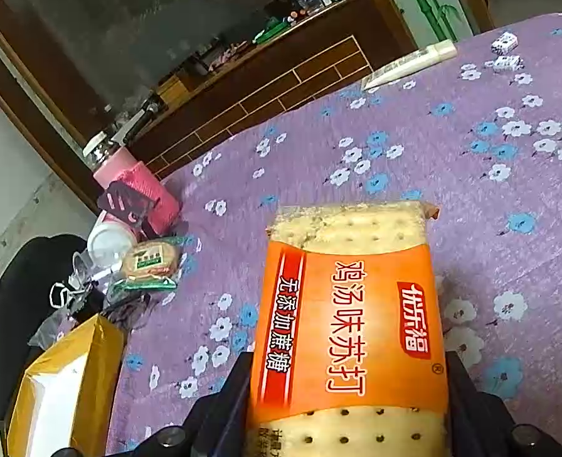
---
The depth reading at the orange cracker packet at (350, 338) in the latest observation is 10.4 cm.
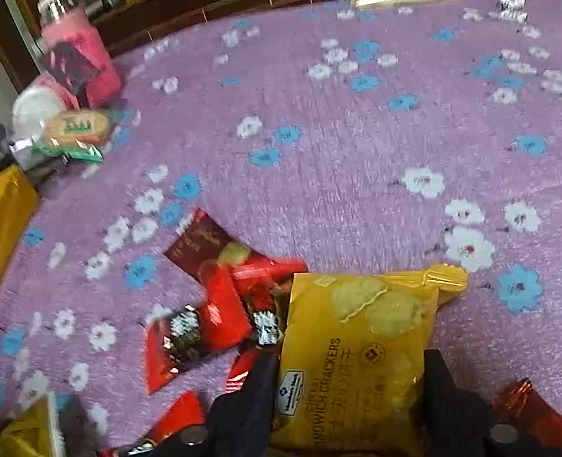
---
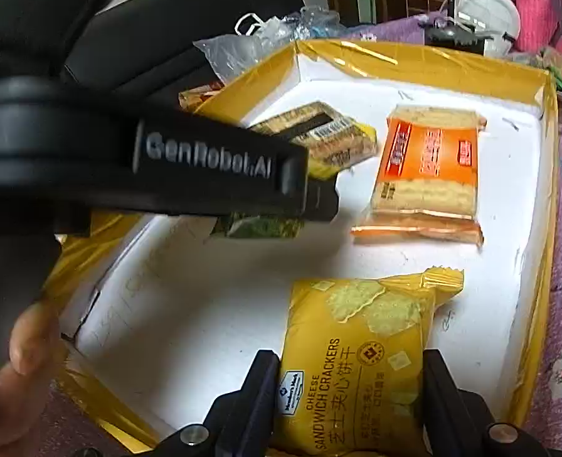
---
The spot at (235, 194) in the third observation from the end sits 50.0 cm from the camera.
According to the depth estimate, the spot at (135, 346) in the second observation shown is 18.2 cm from the camera.
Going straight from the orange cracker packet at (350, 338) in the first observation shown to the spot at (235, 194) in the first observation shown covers 41.1 cm.
